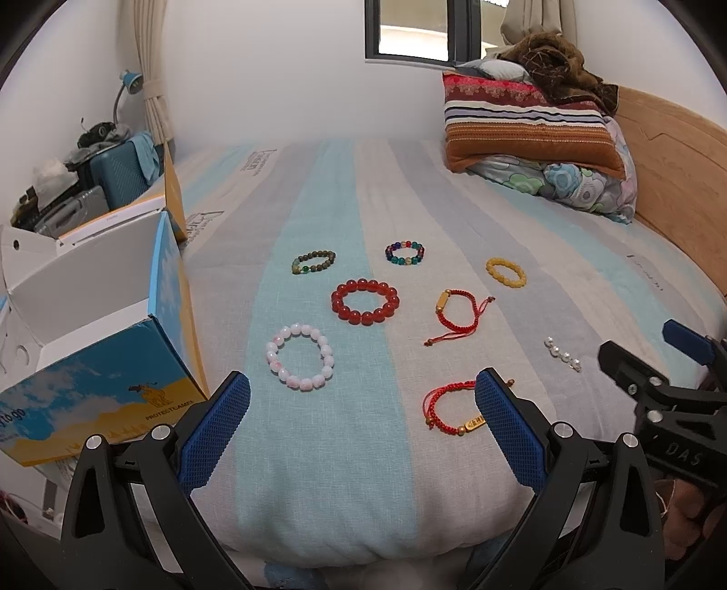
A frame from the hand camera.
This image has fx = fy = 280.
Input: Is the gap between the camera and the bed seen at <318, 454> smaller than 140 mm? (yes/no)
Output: no
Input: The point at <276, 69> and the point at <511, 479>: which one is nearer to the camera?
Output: point at <511, 479>
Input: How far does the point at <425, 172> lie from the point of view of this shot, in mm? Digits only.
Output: 839
